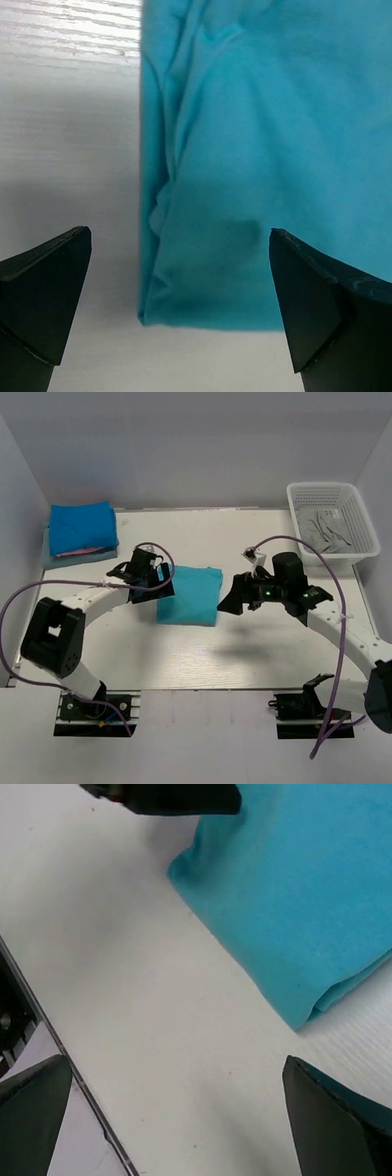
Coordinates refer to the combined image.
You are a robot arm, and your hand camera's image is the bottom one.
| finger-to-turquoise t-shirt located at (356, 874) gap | 18.0 centimetres |
